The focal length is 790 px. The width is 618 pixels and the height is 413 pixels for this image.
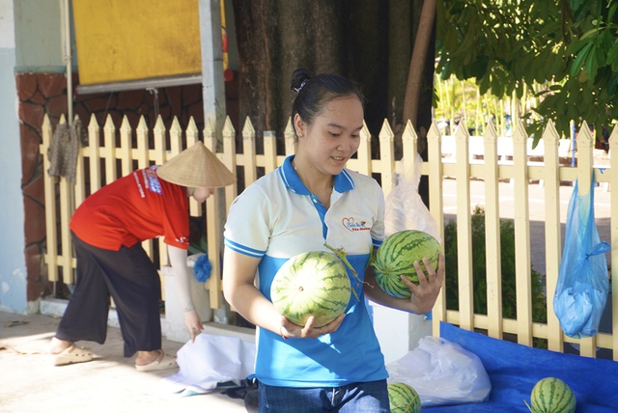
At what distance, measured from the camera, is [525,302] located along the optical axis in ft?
16.5

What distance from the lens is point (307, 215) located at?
254 cm

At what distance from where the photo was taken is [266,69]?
6.25 meters

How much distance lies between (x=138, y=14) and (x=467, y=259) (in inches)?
140

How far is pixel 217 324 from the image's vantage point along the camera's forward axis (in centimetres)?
639

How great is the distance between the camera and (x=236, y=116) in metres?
7.88

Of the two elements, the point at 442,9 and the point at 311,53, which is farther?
the point at 442,9

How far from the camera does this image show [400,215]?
16.8ft

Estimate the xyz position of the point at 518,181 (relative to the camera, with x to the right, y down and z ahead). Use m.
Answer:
(1.30, -0.15, 4.92)

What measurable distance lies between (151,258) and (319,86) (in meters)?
4.45

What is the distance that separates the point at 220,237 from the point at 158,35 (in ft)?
5.99

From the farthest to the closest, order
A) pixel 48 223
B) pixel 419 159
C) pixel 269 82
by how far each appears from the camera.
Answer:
1. pixel 48 223
2. pixel 269 82
3. pixel 419 159

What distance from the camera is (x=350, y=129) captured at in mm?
2510

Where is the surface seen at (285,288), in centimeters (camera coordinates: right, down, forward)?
(-7, 24, 234)

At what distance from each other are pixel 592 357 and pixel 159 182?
3030mm

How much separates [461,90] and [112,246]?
84.8ft

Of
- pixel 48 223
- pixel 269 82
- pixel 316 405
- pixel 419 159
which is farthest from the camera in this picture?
pixel 48 223

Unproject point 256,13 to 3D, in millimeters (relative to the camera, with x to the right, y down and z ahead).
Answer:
(-424, -1552, 6355)

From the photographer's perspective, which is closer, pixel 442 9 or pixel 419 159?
pixel 419 159

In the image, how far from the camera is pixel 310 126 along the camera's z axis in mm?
2570

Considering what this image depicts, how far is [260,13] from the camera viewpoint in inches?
247

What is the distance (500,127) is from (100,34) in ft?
66.5
